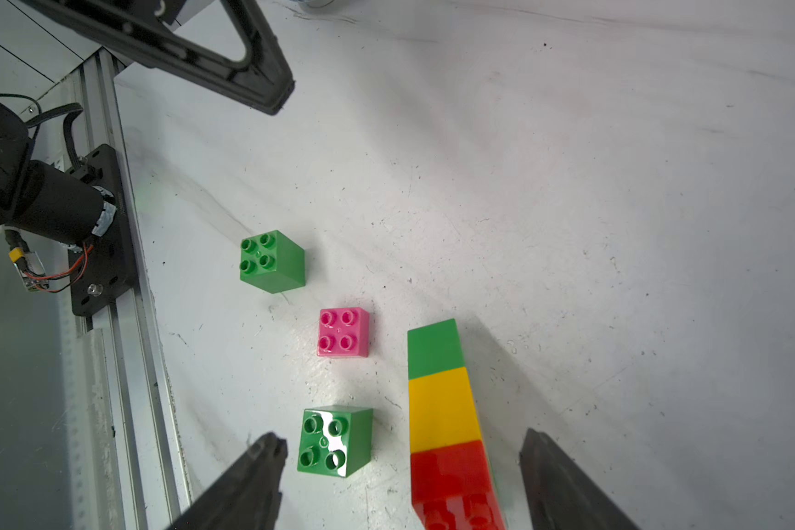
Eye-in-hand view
Comparing how far the small green studded plastic cube seen at [337, 427] and the small pink studded plastic cube seen at [343, 339] are from the camera, the farther is the small pink studded plastic cube.
The real-world width of the small pink studded plastic cube seen at [343, 339] is close to 1.4 in.
Measured across, the small green studded plastic cube seen at [337, 427] comes to 1.7 in.
